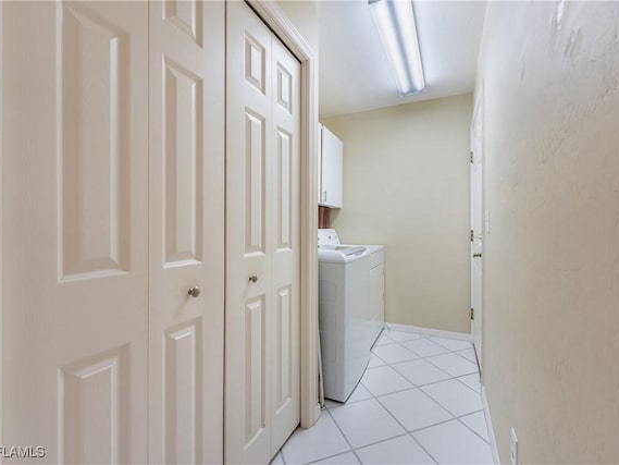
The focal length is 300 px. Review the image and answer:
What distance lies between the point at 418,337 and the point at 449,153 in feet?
5.91

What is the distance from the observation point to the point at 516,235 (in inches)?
40.6

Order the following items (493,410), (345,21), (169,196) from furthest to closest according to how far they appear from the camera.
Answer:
(345,21), (493,410), (169,196)

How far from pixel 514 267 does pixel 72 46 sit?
141 cm

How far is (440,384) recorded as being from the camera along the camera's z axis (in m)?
2.02

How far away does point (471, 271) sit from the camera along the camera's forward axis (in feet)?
8.85

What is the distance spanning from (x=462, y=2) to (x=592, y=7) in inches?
62.6

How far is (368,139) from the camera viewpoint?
320 centimetres

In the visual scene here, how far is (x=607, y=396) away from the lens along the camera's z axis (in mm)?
451

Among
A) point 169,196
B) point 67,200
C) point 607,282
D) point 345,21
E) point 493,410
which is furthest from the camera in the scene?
point 345,21

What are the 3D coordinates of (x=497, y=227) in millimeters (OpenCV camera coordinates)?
(888, -26, 1396)

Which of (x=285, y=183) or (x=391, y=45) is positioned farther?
(x=391, y=45)

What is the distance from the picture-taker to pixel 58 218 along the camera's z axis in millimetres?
643

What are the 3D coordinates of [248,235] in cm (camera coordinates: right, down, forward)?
(-24, 1, 124)

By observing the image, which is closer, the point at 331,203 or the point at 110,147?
the point at 110,147

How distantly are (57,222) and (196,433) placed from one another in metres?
0.77

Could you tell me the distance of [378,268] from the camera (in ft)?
9.21

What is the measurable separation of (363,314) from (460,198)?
148 centimetres

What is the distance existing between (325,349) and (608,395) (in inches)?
61.5

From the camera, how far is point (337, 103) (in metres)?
3.07

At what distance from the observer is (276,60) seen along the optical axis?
1403mm

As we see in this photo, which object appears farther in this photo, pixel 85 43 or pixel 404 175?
pixel 404 175

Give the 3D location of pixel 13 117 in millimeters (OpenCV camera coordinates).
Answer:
(-547, -214, 576)
